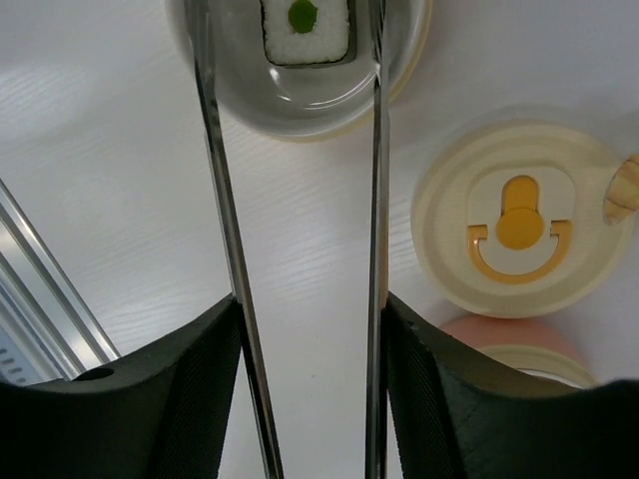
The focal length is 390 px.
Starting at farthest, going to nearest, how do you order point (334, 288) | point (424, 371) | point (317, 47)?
point (334, 288) > point (317, 47) > point (424, 371)

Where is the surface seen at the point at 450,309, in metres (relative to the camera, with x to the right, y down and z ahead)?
(0.088, 0.045, 0.261)

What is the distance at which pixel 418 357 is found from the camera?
9.3 cm

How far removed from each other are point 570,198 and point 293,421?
26.4cm

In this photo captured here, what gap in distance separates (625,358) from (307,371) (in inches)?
8.60

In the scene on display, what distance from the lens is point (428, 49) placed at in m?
0.203

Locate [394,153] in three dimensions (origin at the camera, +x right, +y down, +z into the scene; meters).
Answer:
(0.044, -0.052, 0.227)

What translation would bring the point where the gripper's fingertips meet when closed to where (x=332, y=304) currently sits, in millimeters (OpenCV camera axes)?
(13, 23, 126)

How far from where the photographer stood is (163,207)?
0.877 ft

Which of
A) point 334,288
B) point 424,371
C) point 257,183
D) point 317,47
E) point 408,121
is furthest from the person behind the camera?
point 334,288

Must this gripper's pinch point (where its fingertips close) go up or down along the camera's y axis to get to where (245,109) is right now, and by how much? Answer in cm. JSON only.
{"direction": "up", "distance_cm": 8.4}

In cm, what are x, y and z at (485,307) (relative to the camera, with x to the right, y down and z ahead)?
(10.2, 4.0, 23.9)

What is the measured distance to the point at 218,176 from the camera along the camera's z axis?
25.0 centimetres

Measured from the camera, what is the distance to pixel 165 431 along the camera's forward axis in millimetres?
72

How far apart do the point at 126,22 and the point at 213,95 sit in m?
0.095

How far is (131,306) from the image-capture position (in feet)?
1.012

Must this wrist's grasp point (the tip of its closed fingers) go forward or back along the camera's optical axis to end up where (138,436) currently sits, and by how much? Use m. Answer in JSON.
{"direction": "back", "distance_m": 0.088}

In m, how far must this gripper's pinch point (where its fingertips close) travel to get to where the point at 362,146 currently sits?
0.115

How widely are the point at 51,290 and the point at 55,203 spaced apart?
8.0 centimetres

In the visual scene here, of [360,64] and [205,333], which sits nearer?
[205,333]

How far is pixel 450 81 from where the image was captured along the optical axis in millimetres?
207

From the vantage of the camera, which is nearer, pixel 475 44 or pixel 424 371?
pixel 424 371

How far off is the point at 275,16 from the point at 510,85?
12.5 cm

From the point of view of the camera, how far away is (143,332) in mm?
317

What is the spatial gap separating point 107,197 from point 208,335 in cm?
21.7

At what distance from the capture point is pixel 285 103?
20.4cm

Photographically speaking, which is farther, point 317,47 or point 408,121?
point 408,121
